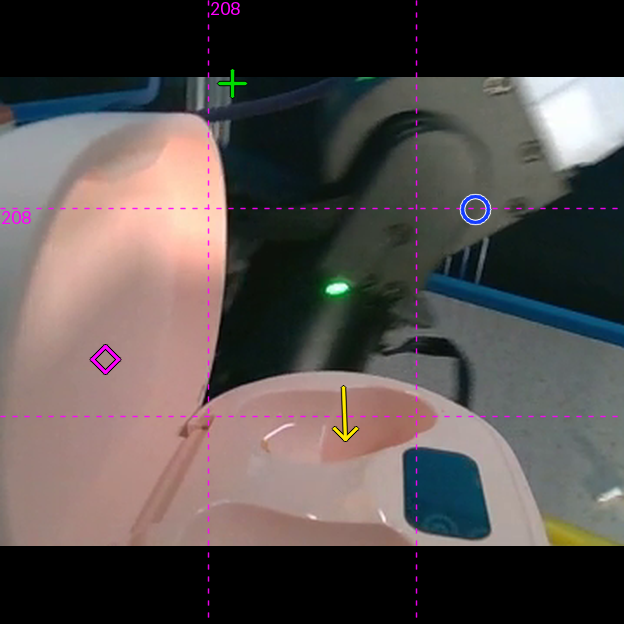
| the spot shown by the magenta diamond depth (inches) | 3 |
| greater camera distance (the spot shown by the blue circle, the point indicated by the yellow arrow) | spot shown by the blue circle |
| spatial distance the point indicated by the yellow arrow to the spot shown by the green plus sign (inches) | 31 |
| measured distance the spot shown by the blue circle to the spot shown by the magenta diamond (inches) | 6 |
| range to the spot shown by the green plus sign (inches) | 32 |
